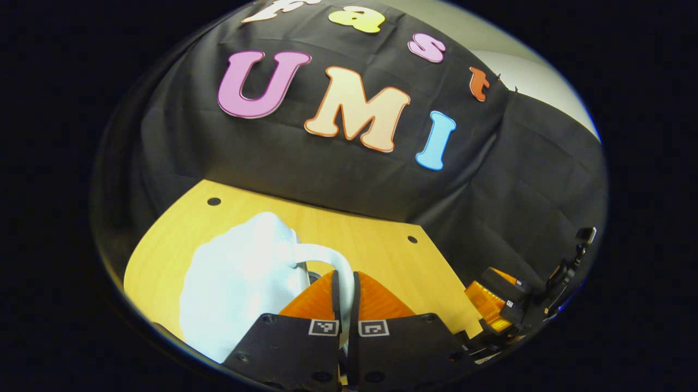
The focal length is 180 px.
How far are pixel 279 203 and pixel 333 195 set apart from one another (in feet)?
0.73

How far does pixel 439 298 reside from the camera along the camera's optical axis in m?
0.46

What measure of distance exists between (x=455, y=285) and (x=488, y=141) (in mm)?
868

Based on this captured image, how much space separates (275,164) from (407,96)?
56.7cm

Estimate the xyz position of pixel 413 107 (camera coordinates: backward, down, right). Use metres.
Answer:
(-0.549, -0.402, 0.247)

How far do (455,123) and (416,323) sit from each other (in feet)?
2.77

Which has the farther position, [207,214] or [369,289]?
[207,214]

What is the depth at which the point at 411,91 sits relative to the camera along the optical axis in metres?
0.51

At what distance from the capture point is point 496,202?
30.09 inches

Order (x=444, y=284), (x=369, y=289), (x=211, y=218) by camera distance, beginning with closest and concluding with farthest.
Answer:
(x=369, y=289)
(x=211, y=218)
(x=444, y=284)

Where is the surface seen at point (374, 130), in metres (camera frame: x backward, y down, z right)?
(-0.563, -0.276, 0.090)

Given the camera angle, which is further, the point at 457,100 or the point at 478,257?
the point at 478,257

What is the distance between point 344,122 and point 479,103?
72.2 centimetres

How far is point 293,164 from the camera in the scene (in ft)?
1.93

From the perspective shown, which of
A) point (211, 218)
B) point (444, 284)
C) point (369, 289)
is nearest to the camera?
point (369, 289)

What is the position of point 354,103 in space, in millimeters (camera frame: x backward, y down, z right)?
(-492, -357, 18)

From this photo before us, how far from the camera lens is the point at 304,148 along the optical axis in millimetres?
556

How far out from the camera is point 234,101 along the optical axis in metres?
0.39

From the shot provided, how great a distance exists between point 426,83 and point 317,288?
0.79m

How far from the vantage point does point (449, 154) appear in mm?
697

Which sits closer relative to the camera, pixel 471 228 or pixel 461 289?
pixel 461 289

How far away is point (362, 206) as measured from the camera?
2.454 ft

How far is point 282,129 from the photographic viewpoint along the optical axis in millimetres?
499
